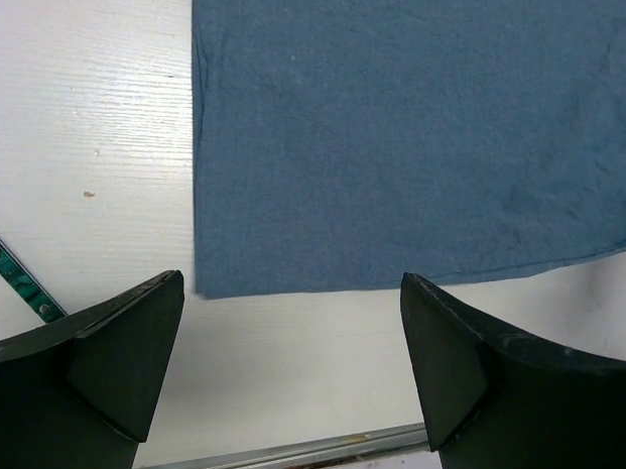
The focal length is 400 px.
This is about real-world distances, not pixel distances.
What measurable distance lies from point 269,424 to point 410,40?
1.147 ft

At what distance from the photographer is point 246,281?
0.314 m

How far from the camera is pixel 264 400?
12.88 inches

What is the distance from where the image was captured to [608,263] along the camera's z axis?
45.5 centimetres

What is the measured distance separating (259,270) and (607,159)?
39.7cm

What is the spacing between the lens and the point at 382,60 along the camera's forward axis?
0.335 meters

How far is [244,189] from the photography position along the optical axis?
1.006ft

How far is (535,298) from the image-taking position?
422 mm

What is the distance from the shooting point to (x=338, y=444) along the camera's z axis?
35.4cm

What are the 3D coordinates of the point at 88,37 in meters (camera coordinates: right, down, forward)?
(-0.153, -0.134, 0.263)

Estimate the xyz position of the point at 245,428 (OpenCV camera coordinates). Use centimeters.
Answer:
(-5.6, 16.0, 32.3)

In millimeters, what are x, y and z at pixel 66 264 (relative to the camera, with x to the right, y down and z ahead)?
(-172, 21, 269)

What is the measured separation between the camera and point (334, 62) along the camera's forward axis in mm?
321

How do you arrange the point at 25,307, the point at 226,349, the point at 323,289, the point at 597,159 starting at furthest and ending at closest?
the point at 597,159 → the point at 323,289 → the point at 226,349 → the point at 25,307

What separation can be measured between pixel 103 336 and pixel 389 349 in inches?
12.18

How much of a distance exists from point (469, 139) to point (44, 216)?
0.352m

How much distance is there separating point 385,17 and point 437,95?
0.080 metres

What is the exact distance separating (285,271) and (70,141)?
0.182m

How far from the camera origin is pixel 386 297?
1.179 ft

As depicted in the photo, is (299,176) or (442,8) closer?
(299,176)

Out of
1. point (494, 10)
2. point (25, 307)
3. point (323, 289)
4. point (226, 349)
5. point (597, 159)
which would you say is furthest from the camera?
point (597, 159)

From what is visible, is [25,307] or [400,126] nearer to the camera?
[25,307]

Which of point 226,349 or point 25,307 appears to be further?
point 226,349
